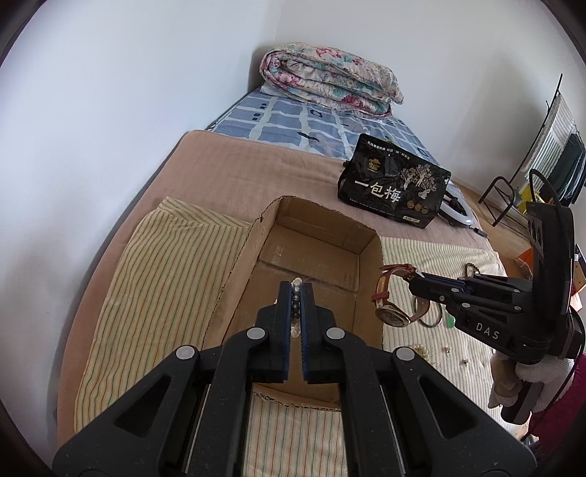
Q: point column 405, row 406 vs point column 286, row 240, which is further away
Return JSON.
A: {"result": "point column 286, row 240"}
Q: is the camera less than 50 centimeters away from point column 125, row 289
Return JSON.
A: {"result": true}
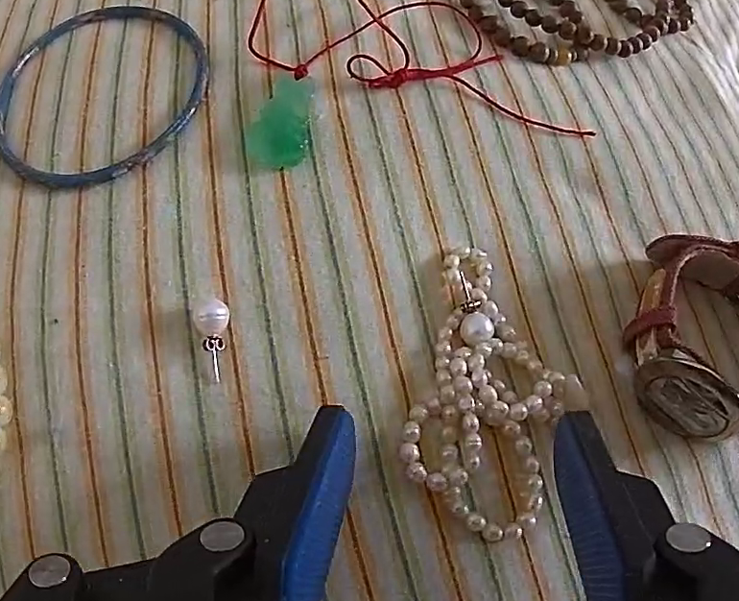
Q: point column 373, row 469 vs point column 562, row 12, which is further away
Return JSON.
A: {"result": "point column 562, row 12"}
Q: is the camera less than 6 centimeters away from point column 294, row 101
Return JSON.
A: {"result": false}
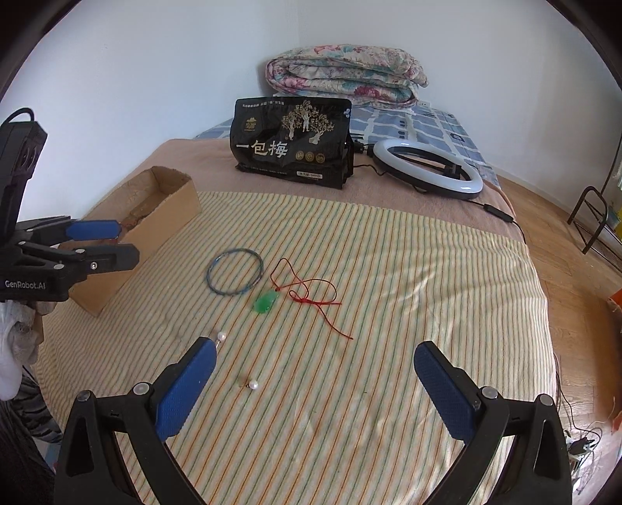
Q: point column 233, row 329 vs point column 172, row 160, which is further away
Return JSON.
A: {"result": "point column 172, row 160"}
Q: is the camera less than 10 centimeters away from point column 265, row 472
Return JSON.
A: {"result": false}
